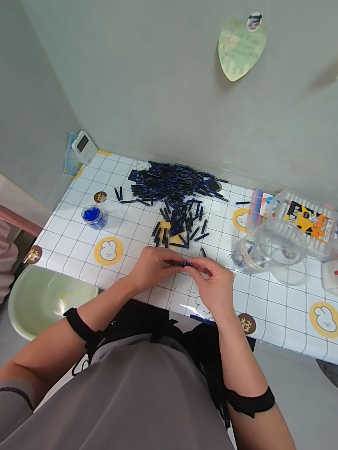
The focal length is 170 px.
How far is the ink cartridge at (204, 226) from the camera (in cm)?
51.2
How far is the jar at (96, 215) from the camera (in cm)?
47.8
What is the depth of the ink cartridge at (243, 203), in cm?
54.5
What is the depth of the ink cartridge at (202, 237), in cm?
49.9
